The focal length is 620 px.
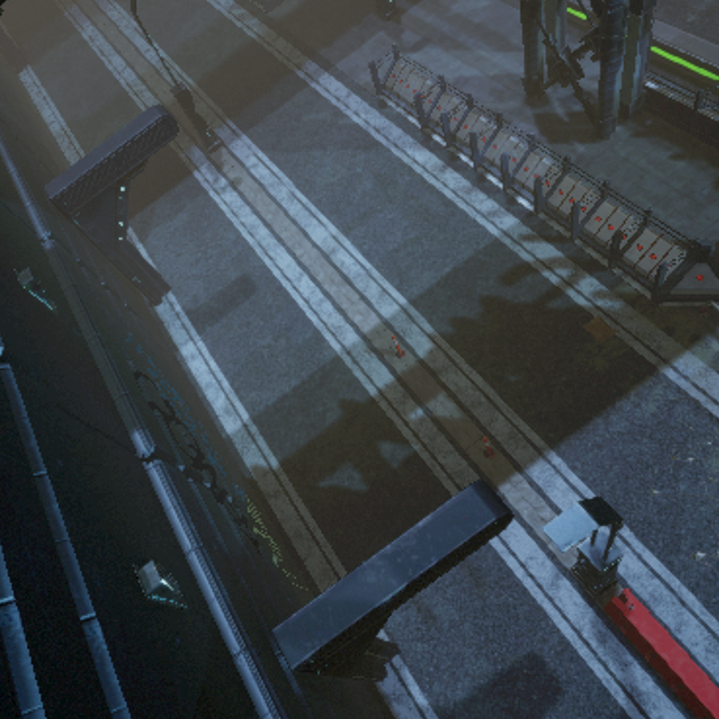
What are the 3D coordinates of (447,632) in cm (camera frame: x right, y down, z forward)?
(165, 537, 1250)

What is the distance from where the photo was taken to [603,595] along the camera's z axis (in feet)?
39.9

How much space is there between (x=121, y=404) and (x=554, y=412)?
910 cm

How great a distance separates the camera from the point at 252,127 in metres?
21.2

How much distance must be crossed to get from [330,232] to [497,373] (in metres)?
6.55

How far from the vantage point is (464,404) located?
1466 centimetres

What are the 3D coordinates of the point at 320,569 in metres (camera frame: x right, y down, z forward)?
(-0.92, 4.63, 13.65)

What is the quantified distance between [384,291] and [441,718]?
9790mm

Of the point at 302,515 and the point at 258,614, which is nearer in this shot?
the point at 258,614

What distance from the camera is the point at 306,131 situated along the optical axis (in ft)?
66.9

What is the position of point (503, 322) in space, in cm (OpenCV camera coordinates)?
(333, -87, 1535)

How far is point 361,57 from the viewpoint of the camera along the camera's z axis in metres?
21.3

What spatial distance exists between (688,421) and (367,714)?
27.6ft

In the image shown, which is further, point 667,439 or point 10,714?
point 667,439

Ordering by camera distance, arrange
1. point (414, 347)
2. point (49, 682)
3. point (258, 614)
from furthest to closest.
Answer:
point (414, 347)
point (258, 614)
point (49, 682)

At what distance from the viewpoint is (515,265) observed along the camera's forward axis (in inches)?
630

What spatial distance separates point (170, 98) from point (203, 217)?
6.84m

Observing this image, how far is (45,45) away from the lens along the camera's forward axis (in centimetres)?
2829

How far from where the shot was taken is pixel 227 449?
1528cm

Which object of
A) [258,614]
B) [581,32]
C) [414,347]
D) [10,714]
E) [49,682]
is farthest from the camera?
[581,32]

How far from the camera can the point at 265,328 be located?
1709cm

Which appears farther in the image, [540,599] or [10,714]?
[540,599]

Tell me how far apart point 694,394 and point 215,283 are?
12467 millimetres
